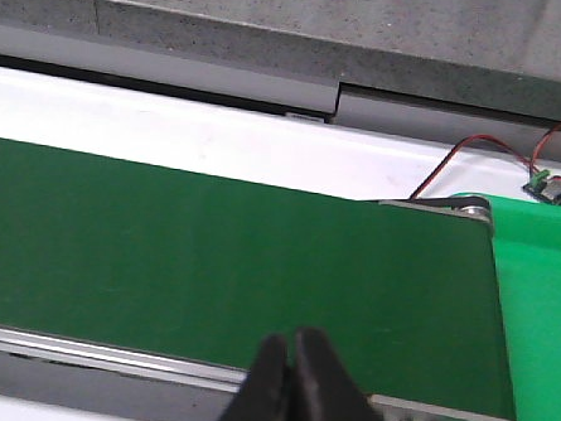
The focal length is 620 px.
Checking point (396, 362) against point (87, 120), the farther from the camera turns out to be point (87, 120).
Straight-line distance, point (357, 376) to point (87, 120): 0.368 m.
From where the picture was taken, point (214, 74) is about 0.592 m away.
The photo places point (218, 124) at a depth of 0.586 m.
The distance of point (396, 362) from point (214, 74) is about 0.357 m.
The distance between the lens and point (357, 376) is 0.323 m.
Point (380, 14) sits 0.583 m from the camera.
